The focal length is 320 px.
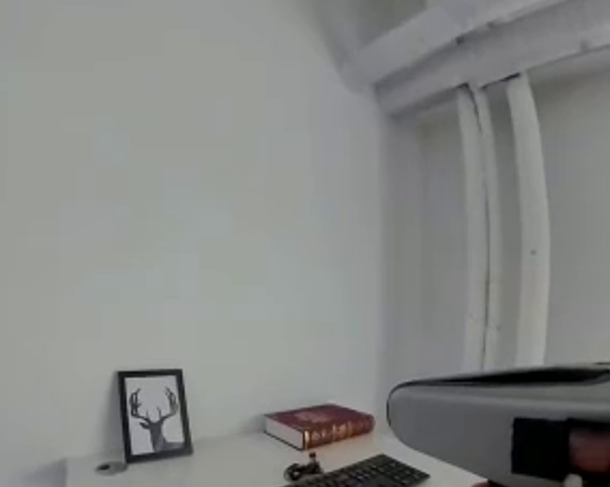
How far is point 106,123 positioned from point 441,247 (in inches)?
50.70

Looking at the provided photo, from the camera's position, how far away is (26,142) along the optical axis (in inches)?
22.96

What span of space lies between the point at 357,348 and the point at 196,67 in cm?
100.9

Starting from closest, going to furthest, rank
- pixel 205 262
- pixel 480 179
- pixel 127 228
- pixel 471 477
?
pixel 471 477 → pixel 127 228 → pixel 205 262 → pixel 480 179

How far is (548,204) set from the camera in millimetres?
1058

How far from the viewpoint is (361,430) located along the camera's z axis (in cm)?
78.2

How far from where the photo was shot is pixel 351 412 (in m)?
0.847

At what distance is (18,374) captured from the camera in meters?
0.471

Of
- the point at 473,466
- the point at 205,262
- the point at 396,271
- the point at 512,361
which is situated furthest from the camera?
the point at 396,271

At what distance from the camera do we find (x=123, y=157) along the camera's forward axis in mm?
717

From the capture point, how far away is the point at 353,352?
1.061m

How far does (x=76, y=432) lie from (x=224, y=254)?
56.0cm

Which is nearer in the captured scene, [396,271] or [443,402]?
[443,402]

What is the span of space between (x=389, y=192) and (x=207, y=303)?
0.882 metres

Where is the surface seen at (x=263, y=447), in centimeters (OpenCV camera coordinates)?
(-9.4, 47.9, 65.7)

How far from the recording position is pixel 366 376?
108.3cm

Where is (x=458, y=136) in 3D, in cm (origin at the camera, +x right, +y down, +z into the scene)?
(66.9, -49.3, 142.3)

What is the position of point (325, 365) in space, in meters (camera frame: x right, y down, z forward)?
(0.070, 0.383, 0.973)

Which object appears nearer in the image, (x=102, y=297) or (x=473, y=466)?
(x=473, y=466)

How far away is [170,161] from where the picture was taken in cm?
79.0

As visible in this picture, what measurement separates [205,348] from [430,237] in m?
1.108

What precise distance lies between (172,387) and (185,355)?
87mm

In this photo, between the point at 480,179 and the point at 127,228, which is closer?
the point at 127,228
